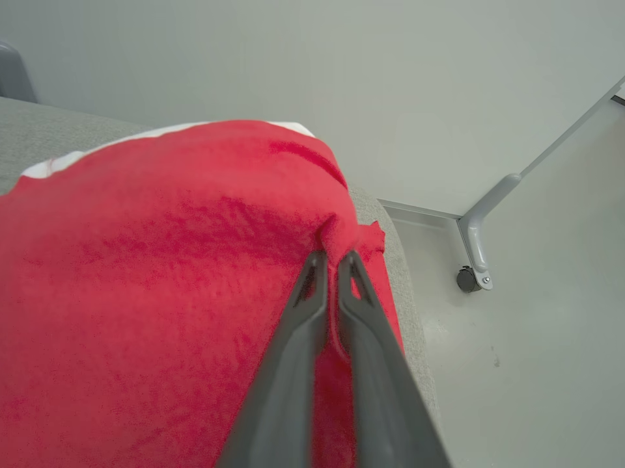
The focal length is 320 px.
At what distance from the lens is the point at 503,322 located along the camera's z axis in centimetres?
81.4

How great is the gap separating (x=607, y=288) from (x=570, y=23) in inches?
37.33

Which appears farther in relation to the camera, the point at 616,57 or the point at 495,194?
the point at 495,194

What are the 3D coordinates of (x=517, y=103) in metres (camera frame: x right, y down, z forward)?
(0.357, -0.229, 0.546)

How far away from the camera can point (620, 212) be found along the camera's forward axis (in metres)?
1.323

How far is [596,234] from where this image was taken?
1.164 m

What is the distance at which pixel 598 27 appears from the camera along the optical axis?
44.2cm

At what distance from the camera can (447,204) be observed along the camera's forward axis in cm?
77.0

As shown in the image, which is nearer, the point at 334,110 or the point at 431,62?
the point at 431,62

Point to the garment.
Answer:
(131, 272)

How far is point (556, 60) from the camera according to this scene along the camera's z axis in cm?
48.5

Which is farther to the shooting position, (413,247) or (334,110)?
(413,247)

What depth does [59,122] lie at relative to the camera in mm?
247

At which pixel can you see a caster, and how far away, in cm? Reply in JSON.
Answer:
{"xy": [469, 279], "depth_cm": 79.7}

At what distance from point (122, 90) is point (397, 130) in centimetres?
47.8

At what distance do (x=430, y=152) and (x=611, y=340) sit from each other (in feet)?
2.679

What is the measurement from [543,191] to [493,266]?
56.9 centimetres

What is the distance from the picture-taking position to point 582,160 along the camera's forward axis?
58.53 inches

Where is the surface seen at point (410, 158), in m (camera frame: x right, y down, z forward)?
(0.199, -0.154, 0.651)
